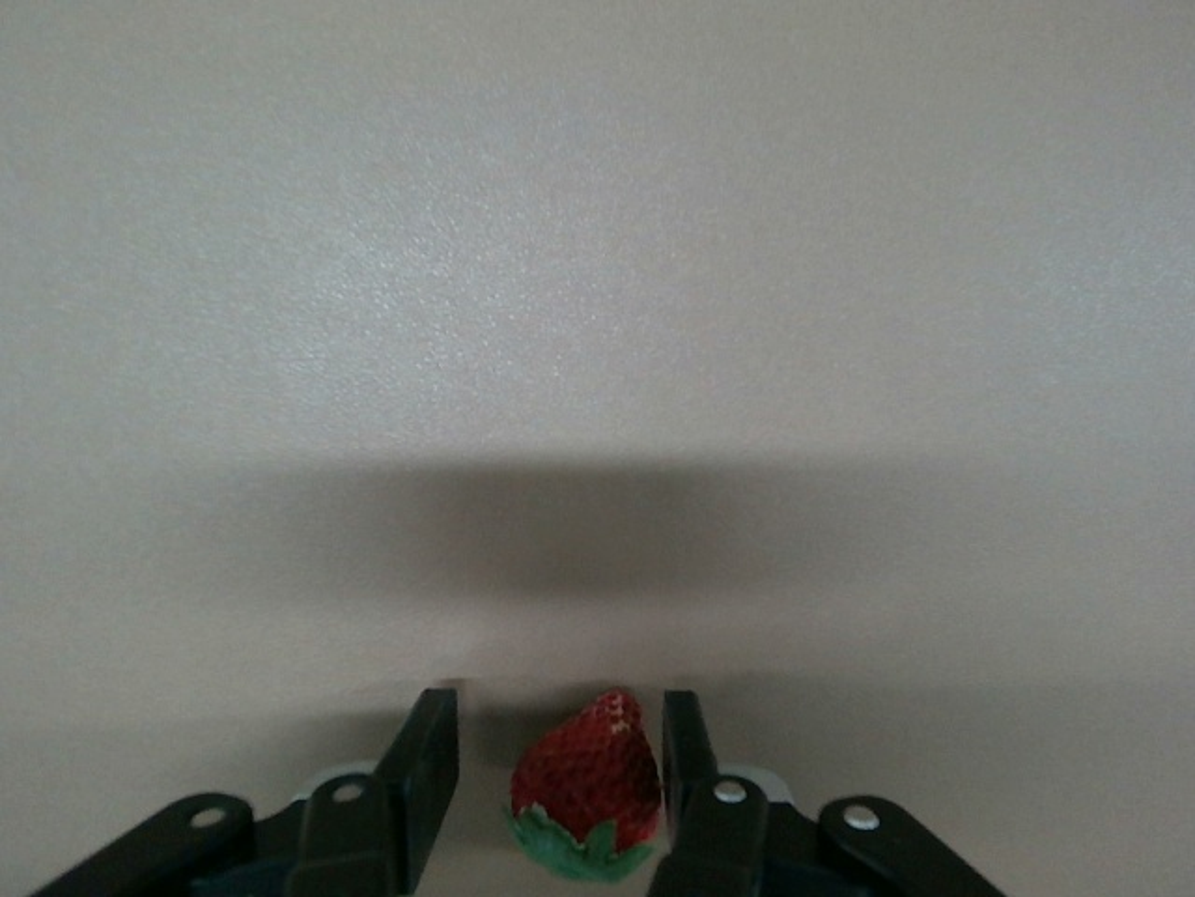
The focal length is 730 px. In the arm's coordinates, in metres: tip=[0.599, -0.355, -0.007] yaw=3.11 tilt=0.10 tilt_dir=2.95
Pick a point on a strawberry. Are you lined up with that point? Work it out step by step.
Strawberry: pixel (583, 817)
Going straight down, the gripper lands at: (557, 730)
Offset right in the picture ≈ 0.003 m
Offset up in the picture ≈ -0.004 m
Picture right, in the arm's axes = (cos(yaw), sin(yaw)) = (cos(3.11), sin(3.11)) = (-1.000, 0.032)
Picture up, in the arm's axes = (-sin(yaw), cos(yaw)) = (-0.032, -1.000)
Move = offset right * picture right + offset up * picture up = 0.003 * (-1.000, 0.032) + (-0.004) * (-0.032, -1.000) = (-0.003, 0.004) m
Goal = tip + move = (0.599, -0.355) + (-0.003, 0.004) = (0.596, -0.351) m
Length of the move = sqrt((-0.003)^2 + 0.004^2) = 0.005 m
Lined up (within 0.02 m)? 0.005 < 0.02, so yes
